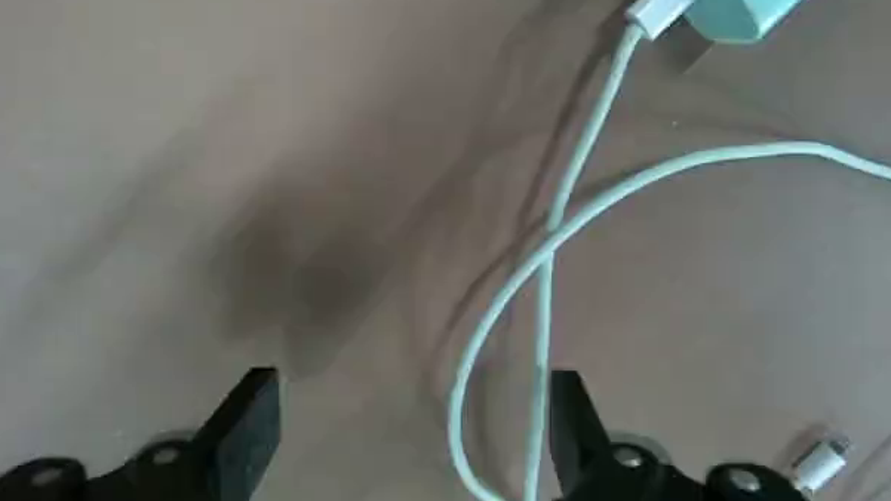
Operator: What forward distance along the approach axis separates the fingertips from the small connector @ (819, 458)? Answer in a sentence.
Robot: The fingertips would come level with the small connector @ (819, 458) after a forward move of 5.6 centimeters.
Operator: Give me the in-plane correction for aiming the gripper at the small connector @ (819, 458). Answer in a sentence.
Robot: Getting the TCP in line with the small connector @ (819, 458) takes 14.8 centimeters to the right and 5.4 centimeters down.
